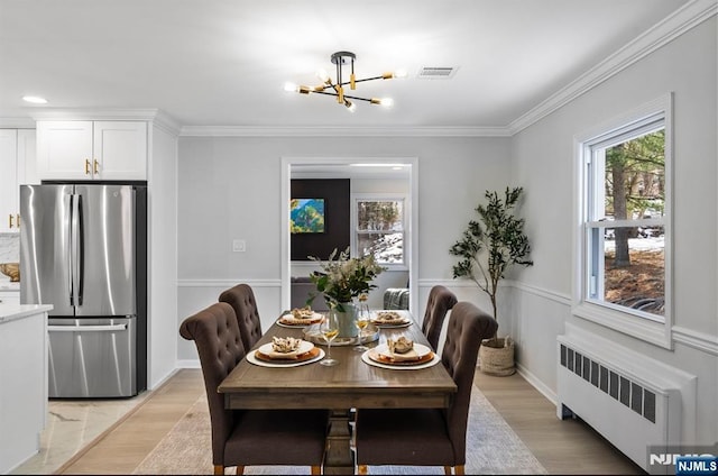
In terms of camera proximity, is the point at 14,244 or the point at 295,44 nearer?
the point at 295,44

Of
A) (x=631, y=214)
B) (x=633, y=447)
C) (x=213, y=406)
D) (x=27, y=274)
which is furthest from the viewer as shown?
(x=27, y=274)

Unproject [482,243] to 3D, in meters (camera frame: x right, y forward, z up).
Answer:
(1.24, 4.42, -0.05)

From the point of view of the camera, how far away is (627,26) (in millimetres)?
2250

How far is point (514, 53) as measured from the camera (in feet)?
8.47

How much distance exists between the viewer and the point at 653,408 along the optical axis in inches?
83.5

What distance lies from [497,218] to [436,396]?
112 inches

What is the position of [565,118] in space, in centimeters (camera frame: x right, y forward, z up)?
(154, 331, 89)

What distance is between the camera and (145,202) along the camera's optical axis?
3.73 m

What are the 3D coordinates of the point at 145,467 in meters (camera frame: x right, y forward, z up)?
(-1.20, 2.49, -1.29)

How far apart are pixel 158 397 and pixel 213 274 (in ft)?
4.11

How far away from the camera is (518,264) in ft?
13.8

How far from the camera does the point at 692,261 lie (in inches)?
80.4

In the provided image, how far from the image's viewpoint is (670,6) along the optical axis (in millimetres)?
2041

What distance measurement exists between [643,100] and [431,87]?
4.32 ft

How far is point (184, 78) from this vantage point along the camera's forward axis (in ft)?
9.80

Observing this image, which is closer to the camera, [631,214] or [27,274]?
[631,214]

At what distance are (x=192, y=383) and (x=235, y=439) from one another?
234 centimetres

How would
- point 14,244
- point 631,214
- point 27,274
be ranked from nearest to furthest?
point 631,214
point 27,274
point 14,244

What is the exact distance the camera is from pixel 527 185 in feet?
13.3

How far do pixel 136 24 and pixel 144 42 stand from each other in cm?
22

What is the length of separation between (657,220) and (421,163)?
2367 millimetres

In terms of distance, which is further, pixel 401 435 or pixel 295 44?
pixel 295 44
